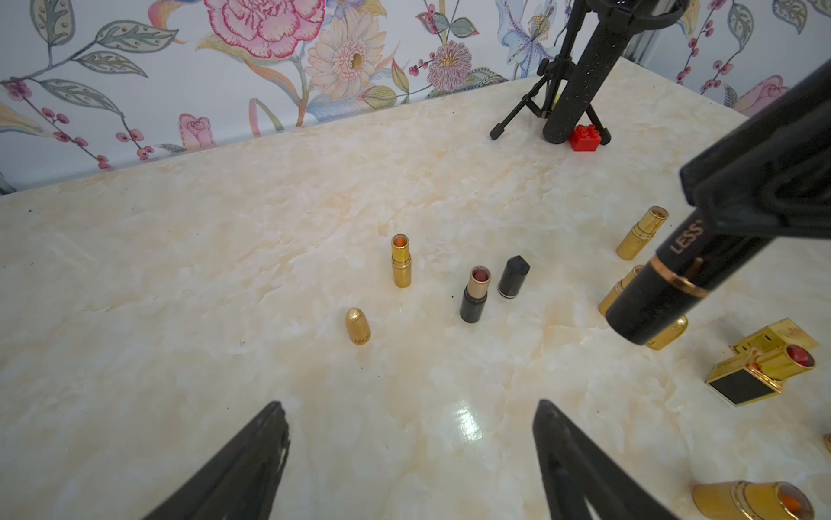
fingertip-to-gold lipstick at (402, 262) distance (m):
0.180
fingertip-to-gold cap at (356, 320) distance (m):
0.153
